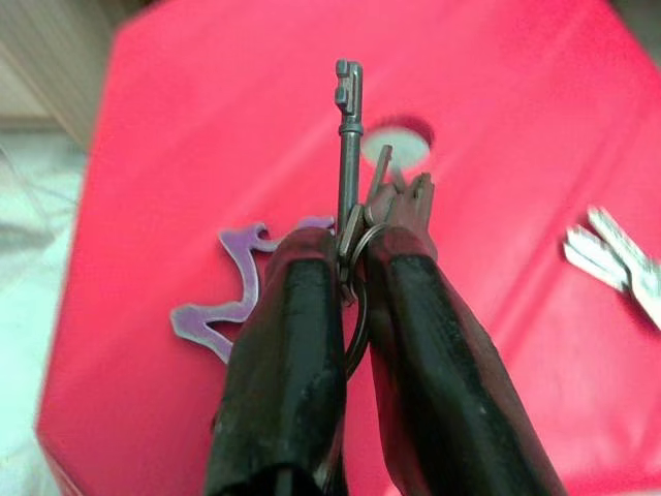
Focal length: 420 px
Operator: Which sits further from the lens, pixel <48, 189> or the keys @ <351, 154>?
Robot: Pixel <48, 189>.
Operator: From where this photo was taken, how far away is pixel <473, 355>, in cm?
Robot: 5.8 centimetres.
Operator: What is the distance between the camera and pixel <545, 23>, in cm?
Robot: 21.1 centimetres.
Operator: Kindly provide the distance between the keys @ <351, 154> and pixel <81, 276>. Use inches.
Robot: 4.0 inches.
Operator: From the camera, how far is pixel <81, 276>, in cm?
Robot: 14.2 centimetres.
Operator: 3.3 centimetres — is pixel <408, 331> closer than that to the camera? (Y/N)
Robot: N.
